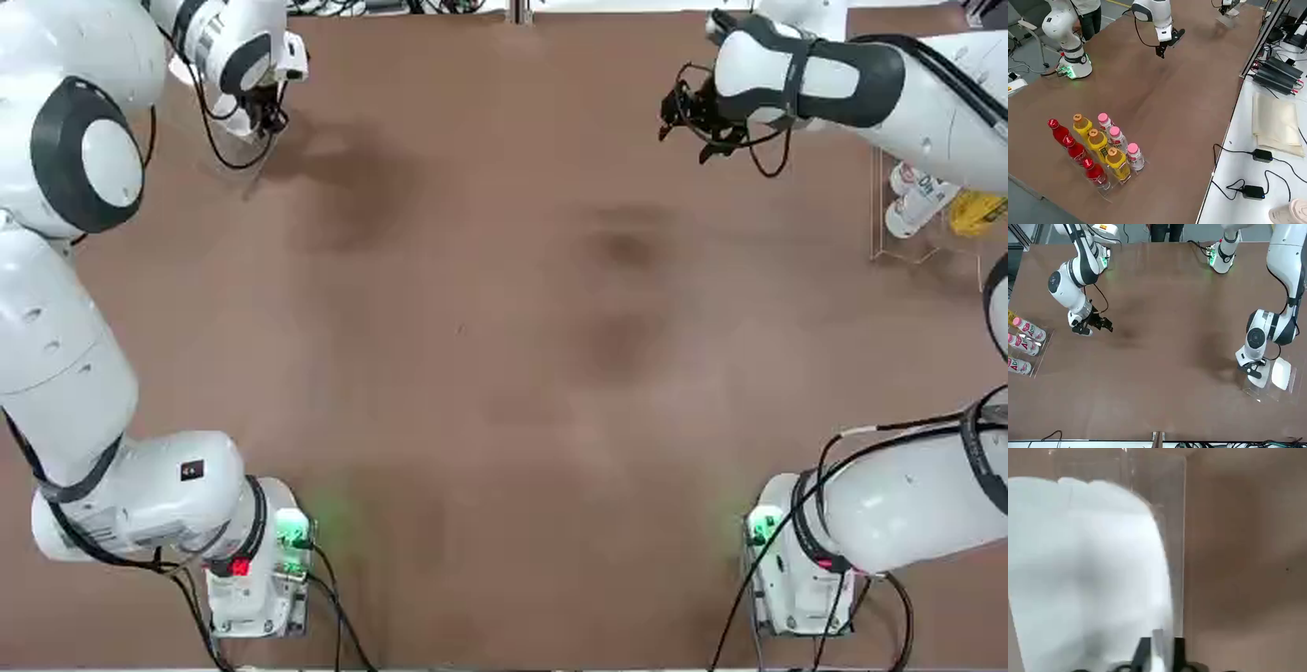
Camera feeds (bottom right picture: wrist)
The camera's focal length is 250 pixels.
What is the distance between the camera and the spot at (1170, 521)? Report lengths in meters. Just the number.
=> 0.228
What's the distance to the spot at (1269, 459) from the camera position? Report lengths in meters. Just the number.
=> 0.180
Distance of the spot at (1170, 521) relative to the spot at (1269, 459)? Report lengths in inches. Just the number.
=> 3.7
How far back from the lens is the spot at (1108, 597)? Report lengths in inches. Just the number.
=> 6.3
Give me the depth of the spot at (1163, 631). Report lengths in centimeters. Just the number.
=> 15.0
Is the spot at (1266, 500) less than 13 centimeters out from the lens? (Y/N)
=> N
